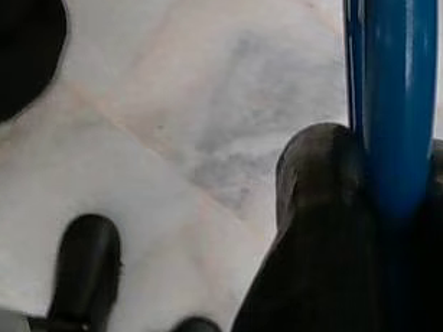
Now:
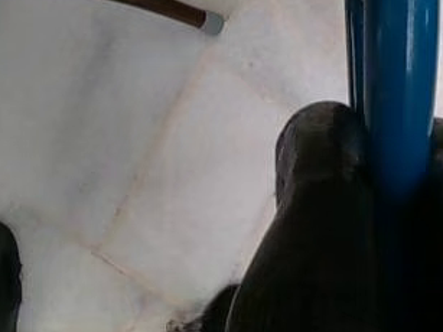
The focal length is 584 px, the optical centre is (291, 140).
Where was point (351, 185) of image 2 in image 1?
on the gripper
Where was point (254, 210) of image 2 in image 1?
[163, 6]
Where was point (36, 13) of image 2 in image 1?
out of view
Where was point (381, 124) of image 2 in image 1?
on the gripper
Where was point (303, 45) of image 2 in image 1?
out of view
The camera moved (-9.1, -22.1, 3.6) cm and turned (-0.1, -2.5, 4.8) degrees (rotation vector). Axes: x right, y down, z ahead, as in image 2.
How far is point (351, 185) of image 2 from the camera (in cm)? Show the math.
Same point in image 1: it moves with the camera, so can't triangulate
Depth by eye ≈ 7.0 cm
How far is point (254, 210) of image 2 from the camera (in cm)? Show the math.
Same point in image 1: (163, 6)
Lens distortion: small
Corrected for the turn = (163, 6) rotated by (0.1, 2.5, -4.8) degrees = (179, 16)
Disparity in y = 16 - 210 = -194 px
Pixels from centre = 16 - 140 = -124 px
Depth = (focal length · move down - pixels from centre · move ahead) / disparity = (584 · (-22.1) - (-124) · 3.6) / (-194) = (-12906.4 - (-446.4)) / (-194) = -12460 / (-194) = 64.2 cm
